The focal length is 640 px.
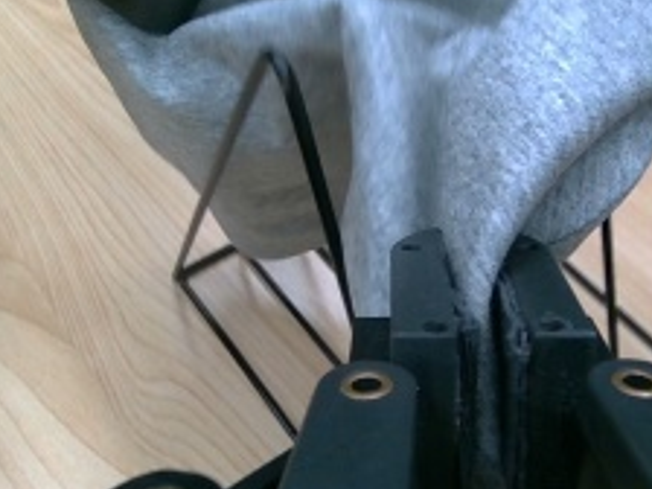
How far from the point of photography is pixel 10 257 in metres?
0.32

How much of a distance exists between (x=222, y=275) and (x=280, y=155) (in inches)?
5.57

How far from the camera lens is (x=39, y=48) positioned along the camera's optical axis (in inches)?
16.20

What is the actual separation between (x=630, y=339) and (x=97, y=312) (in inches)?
9.62

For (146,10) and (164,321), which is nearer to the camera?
(146,10)

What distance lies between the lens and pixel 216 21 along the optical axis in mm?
164

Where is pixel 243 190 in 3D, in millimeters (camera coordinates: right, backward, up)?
(-24, -194, 16)

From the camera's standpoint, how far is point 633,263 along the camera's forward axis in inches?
12.21

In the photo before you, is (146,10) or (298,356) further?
(298,356)

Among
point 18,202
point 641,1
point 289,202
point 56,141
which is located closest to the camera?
point 641,1

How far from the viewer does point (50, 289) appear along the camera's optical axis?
0.30m

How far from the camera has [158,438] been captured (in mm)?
262

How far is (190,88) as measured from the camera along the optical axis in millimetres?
171

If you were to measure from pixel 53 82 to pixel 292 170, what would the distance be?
0.872ft

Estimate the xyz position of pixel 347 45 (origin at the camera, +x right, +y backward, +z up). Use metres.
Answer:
(0.006, -0.149, 0.047)

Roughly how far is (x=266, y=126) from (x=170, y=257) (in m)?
0.16

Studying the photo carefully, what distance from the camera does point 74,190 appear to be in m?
0.34

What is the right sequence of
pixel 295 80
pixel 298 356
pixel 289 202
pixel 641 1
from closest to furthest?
pixel 641 1 < pixel 295 80 < pixel 289 202 < pixel 298 356

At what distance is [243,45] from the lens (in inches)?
6.40

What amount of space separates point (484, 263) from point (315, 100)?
0.296 feet

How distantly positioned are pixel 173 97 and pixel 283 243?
0.07 m

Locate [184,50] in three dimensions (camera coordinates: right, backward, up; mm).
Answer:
(-36, -169, 50)
